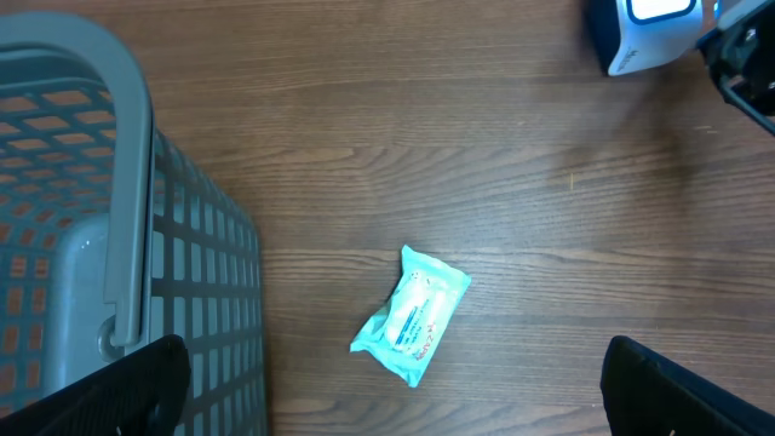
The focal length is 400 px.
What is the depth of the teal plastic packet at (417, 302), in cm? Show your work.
True size ≈ 12.3 cm
Opposite edges: (384, 365), (440, 261)
Apparent size = √((440 - 384)² + (365 - 261)²) = 118 px
Depth = focal length × true size / apparent size = 400 × 12.3 / 118 = 41.7 cm
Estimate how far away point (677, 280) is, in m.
0.42
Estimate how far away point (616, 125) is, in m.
0.46
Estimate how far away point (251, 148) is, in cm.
48.4
